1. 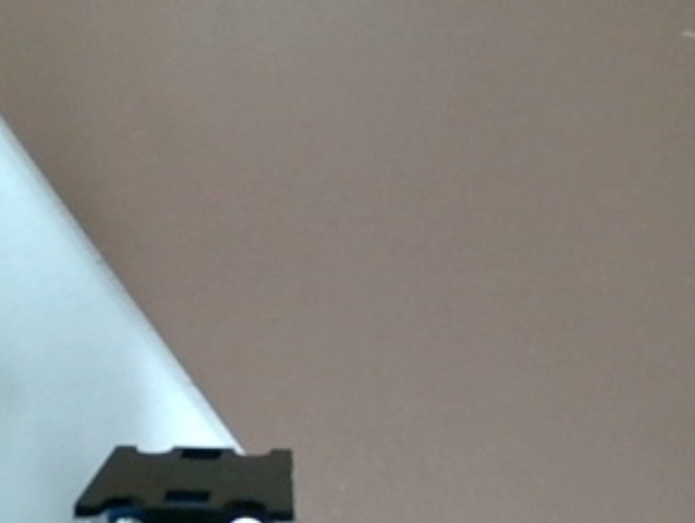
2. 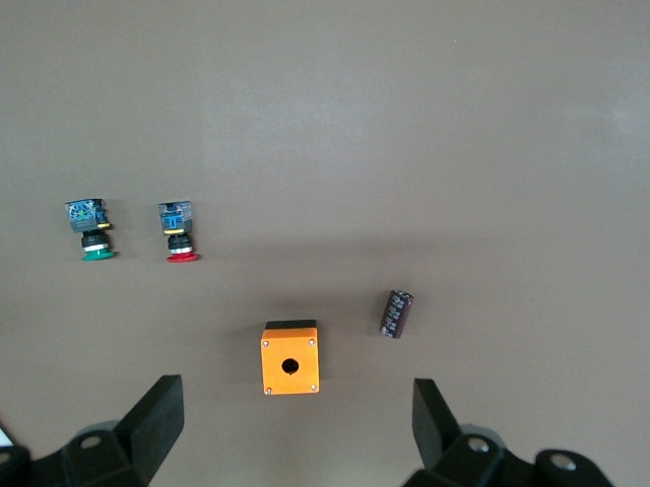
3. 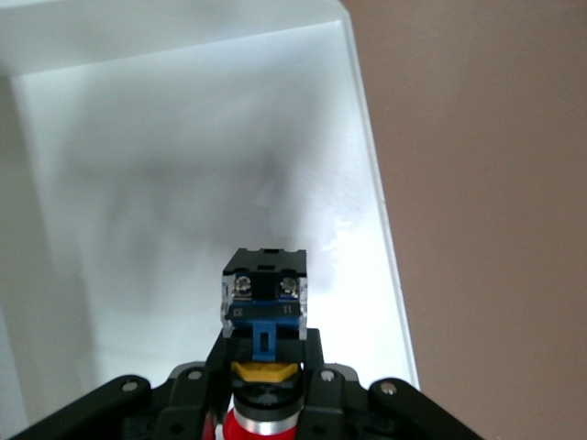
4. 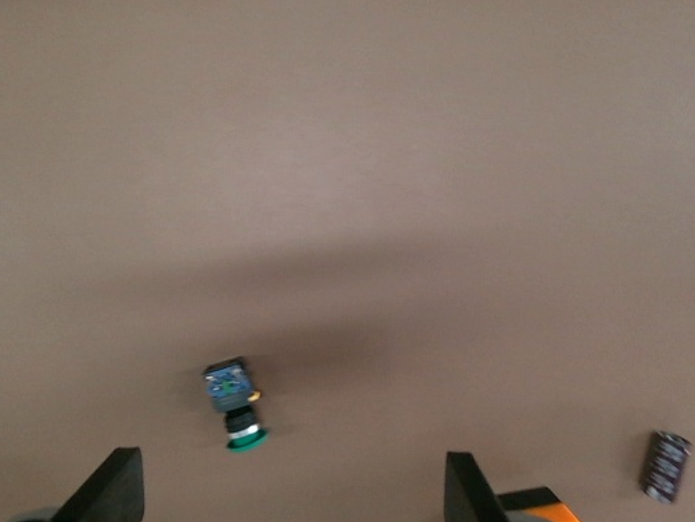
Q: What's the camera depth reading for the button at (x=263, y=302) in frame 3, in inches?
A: 5.3 inches
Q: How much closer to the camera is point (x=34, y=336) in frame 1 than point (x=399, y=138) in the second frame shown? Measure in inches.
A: 8.0 inches
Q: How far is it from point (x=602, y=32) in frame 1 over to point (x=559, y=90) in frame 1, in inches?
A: 1.7 inches
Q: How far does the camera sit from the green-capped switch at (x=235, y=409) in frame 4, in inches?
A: 18.0 inches
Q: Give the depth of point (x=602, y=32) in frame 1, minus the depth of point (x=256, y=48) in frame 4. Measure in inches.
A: 3.2 inches
